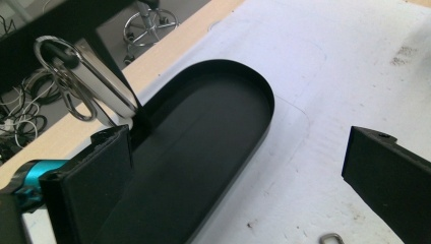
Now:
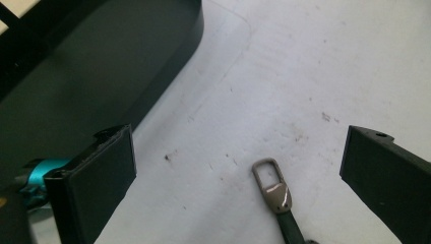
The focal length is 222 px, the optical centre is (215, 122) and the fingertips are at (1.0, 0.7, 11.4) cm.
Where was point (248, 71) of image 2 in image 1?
[309, 156]
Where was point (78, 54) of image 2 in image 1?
[175, 133]
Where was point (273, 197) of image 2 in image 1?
out of view
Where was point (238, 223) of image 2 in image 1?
out of view
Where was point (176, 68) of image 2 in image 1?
[253, 150]
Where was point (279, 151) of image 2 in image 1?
[341, 228]
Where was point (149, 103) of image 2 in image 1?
[235, 178]
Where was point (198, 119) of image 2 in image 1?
[272, 194]
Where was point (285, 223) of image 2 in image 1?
out of view
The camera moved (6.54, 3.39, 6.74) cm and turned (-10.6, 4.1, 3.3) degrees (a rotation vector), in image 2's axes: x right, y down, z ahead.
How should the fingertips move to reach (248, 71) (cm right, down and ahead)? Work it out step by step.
Same point in image 1: (309, 156)
Lens distortion: small
Corrected for the turn = (309, 156) rotated by (10.6, -4.1, -3.3) degrees = (291, 110)
Disparity in x = 291 − 248 = 43 px
Pixels from centre = 291 − 215 = 76 px
Depth = (focal length × move right − pixels from centre × move ahead) / disparity = (222 × 6.54 − 76 × 6.74) / 43 = (1451.88 − 512.24) / 43 = 939.64 / 43 = 21.9 cm
Right of the camera = (x − centre x) × depth / focal length = (248 − 215) × 21.9 / 222 = 3.3 cm
Down from the camera = (y − centre y) × depth / focal length = (71 − 122) × 21.9 / 222 = -5.0 cm
From the fingertips = (right, down, depth) − fingertips = (3.3, -5.0, 21.9) − (1.0, 0.7, 11.4) = (2.3, -5.7, 10.5) cm
Would the fingertips close on that exact spot? no
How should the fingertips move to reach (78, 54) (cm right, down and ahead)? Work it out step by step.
Same point in image 1: (175, 133)
Lens distortion: small
Corrected for the turn = (175, 133) rotated by (10.6, -4.1, -3.3) degrees = (157, 94)
Disparity in x = 157 − 78 = 79 px
Pixels from centre = 157 − 215 = -58 px
Depth = (focal length × move right − pixels from centre × move ahead) / disparity = (222 × 6.54 − (-58) × 6.74) / 79 = (1451.88 − (-390.92)) / 79 = 1842.8 / 79 = 23.3 cm
Right of the camera ≈ -14.6 cm
Down from the camera ≈ -7.2 cm
From the fingertips = (right, down, depth) − fingertips = (-14.6, -7.2, 23.3) − (1.0, 0.7, 11.4) = (-15.6, -7.9, 11.9) cm
Would the fingertips close on that exact spot? no
